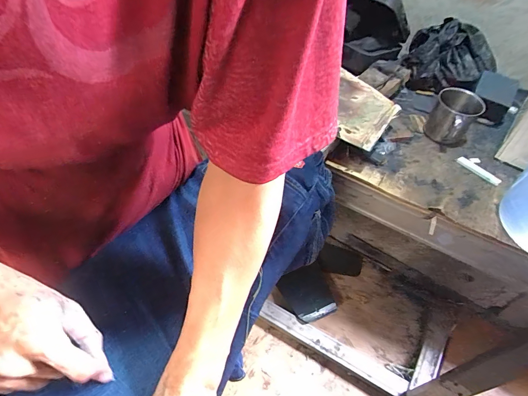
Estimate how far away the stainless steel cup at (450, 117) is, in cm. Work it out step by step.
Endpoints: (469, 91), (434, 142)
Real size ~ 11.1 cm
Apparent size = sqrt((469 - 434)**2 + (142 - 91)**2) = 62 px
Focal length ~ 330 px
Distance = focal length * real size / apparent size = 330 * 11.1 / 62 = 59.1 cm
